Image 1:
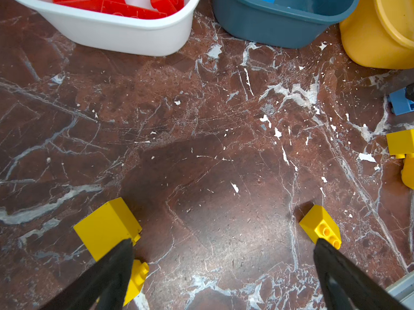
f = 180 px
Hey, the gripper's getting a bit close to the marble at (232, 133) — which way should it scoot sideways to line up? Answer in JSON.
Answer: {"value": "right"}
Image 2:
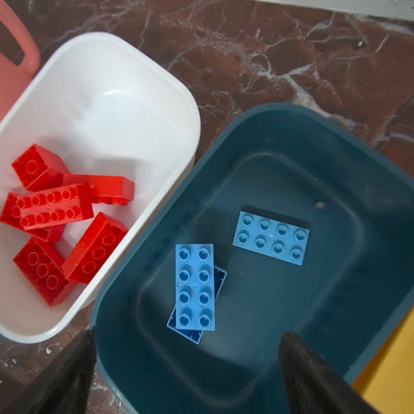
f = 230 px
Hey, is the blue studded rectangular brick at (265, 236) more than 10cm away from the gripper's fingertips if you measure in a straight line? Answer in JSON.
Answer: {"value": true}
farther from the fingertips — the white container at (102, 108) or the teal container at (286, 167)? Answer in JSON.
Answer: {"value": "white container"}
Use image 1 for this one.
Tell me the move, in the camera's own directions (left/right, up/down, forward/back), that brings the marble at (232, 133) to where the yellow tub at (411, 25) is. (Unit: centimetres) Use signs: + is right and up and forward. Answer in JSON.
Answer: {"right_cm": 28.9, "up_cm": 16.7, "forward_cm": 7.2}
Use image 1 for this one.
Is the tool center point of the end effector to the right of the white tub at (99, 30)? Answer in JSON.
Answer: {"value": true}
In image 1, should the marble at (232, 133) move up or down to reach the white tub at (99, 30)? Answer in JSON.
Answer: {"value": "up"}
